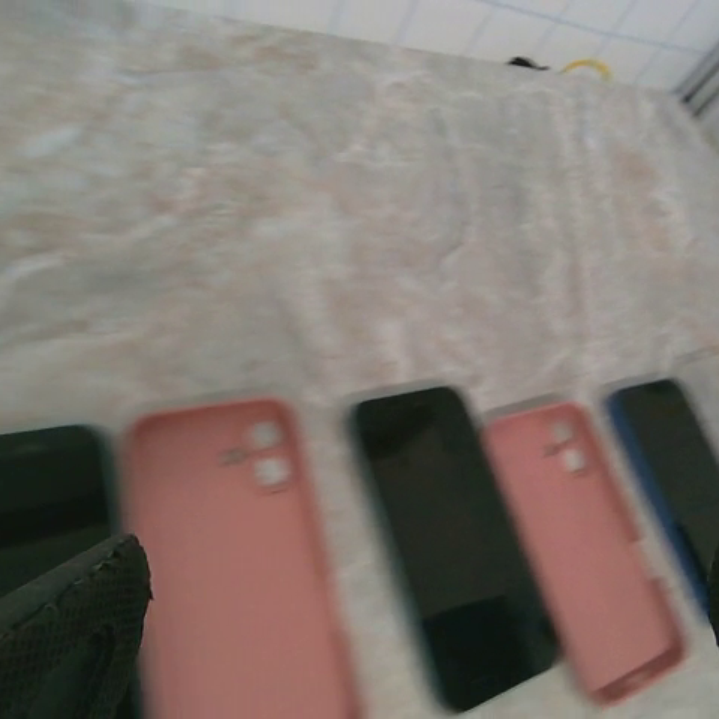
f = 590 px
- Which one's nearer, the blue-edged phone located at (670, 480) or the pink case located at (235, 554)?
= pink case
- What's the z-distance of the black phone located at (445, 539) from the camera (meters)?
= 0.278
